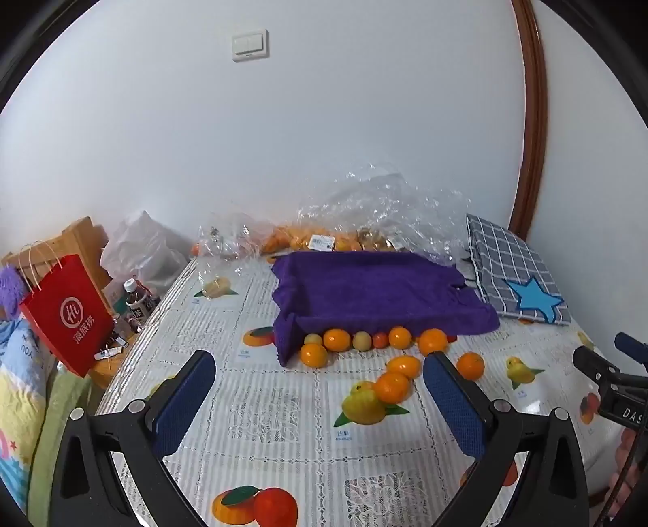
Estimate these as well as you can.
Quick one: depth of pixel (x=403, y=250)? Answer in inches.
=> 20.9 in
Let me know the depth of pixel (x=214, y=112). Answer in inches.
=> 19.0 in
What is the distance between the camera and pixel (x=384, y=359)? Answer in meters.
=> 0.319 m
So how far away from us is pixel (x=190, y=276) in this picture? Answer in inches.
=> 19.5 in
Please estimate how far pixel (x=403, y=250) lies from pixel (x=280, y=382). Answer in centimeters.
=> 38.8 cm
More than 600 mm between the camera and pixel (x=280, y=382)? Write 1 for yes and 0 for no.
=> 0
